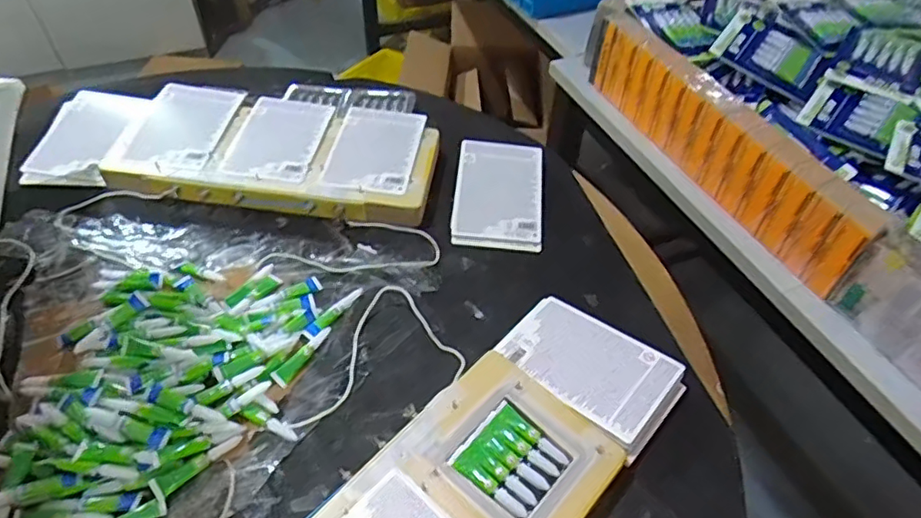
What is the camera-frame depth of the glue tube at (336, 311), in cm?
67.1
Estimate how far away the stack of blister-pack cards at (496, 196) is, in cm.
81.0
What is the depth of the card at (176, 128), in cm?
83.4
